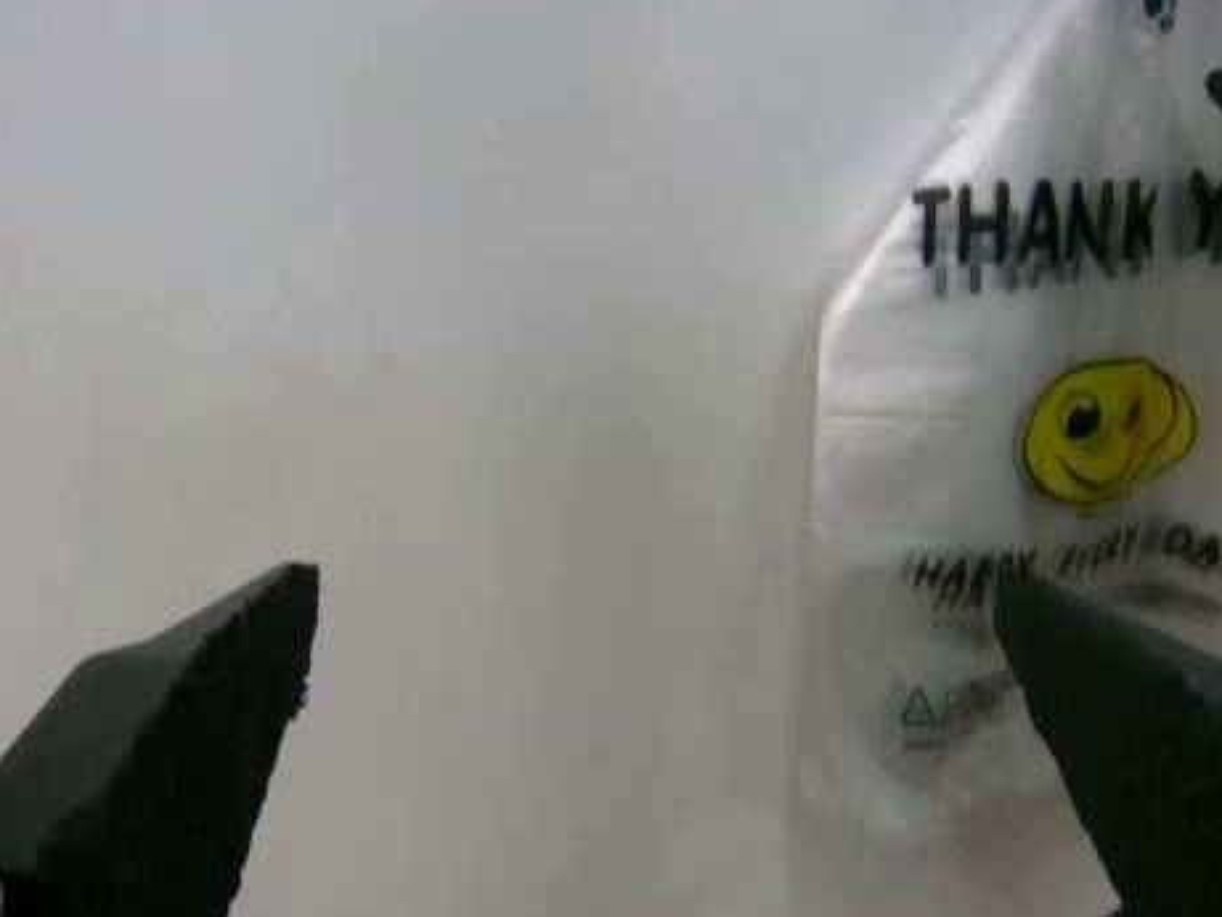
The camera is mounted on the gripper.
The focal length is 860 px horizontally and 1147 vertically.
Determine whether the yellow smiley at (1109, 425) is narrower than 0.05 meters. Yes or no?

no

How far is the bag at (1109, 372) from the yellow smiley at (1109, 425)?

2.1 centimeters

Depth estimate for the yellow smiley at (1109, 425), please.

45.1 centimeters

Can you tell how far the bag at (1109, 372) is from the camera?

44.5 centimeters

